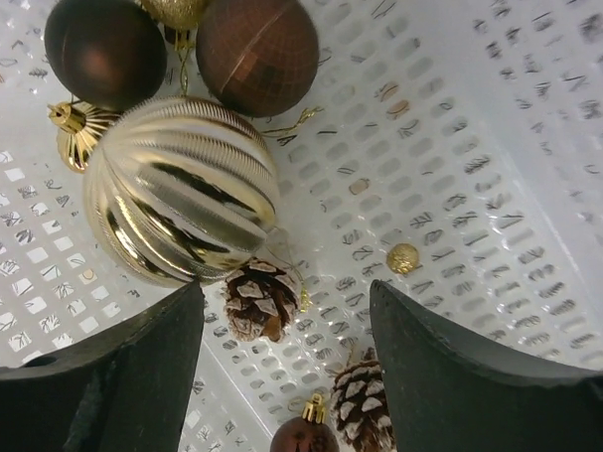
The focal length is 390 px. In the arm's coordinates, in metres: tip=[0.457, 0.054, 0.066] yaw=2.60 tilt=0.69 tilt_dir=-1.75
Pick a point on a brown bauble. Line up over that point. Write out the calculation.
Brown bauble: at (257, 45)
Where the gripper would land: (314, 258)
Offset right in the picture ≈ -0.011 m
Offset up in the picture ≈ 0.089 m
Picture right, in the arm's axes = (cos(yaw), sin(yaw)) = (cos(2.60), sin(2.60)) = (-0.857, 0.516)
Picture up, in the arm's axes = (-sin(yaw), cos(yaw)) = (-0.516, -0.857)
Move = offset right * picture right + offset up * picture up = -0.011 * (-0.857, 0.516) + 0.089 * (-0.516, -0.857) = (-0.036, -0.082) m
Goal = tip + move = (0.457, 0.054) + (-0.036, -0.082) = (0.421, -0.028) m
Distance to move = sqrt((-0.036)^2 + (-0.082)^2) = 0.090 m
Lined up before the move (within 0.02 m)? 0.090 >= 0.02, so no
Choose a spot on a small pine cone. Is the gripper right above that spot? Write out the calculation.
Small pine cone: at (261, 297)
Where the gripper would land: (314, 258)
Offset right in the picture ≈ -0.017 m
Offset up in the picture ≈ -0.010 m
Picture right, in the arm's axes = (cos(yaw), sin(yaw)) = (cos(2.60), sin(2.60)) = (-0.857, 0.516)
Picture up, in the arm's axes = (-sin(yaw), cos(yaw)) = (-0.516, -0.857)
Move = offset right * picture right + offset up * picture up = -0.017 * (-0.857, 0.516) + (-0.010) * (-0.516, -0.857) = (0.020, 0.000) m
Goal = tip + move = (0.457, 0.054) + (0.020, 0.000) = (0.477, 0.054) m
Distance to move = sqrt(0.020^2 + 0.000^2) = 0.02000 m
Lined up (within 0.02 m)? 0.02000 >= 0.02, so no
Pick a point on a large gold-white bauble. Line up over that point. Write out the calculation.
Large gold-white bauble: at (182, 189)
Where the gripper would land: (314, 258)
Offset right in the picture ≈ -0.028 m
Offset up in the picture ≈ 0.041 m
Picture right, in the arm's axes = (cos(yaw), sin(yaw)) = (cos(2.60), sin(2.60)) = (-0.857, 0.516)
Picture up, in the arm's axes = (-sin(yaw), cos(yaw)) = (-0.516, -0.857)
Move = offset right * picture right + offset up * picture up = -0.028 * (-0.857, 0.516) + 0.041 * (-0.516, -0.857) = (0.003, -0.050) m
Goal = tip + move = (0.457, 0.054) + (0.003, -0.050) = (0.460, 0.004) m
Distance to move = sqrt(0.003^2 + (-0.050)^2) = 0.050 m
Lined up before the move (within 0.02 m)? 0.050 >= 0.02, so no
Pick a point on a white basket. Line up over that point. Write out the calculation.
White basket: at (454, 144)
Where the gripper would land: (314, 258)
Offset right in the picture ≈ 0.062 m
Offset up in the picture ≈ 0.056 m
Picture right, in the arm's axes = (cos(yaw), sin(yaw)) = (cos(2.60), sin(2.60)) = (-0.857, 0.516)
Picture up, in the arm's axes = (-sin(yaw), cos(yaw)) = (-0.516, -0.857)
Move = offset right * picture right + offset up * picture up = 0.062 * (-0.857, 0.516) + 0.056 * (-0.516, -0.857) = (-0.082, -0.016) m
Goal = tip + move = (0.457, 0.054) + (-0.082, -0.016) = (0.375, 0.038) m
Distance to move = sqrt((-0.082)^2 + (-0.016)^2) = 0.084 m
Lined up before the move (within 0.02 m)? 0.084 >= 0.02, so no
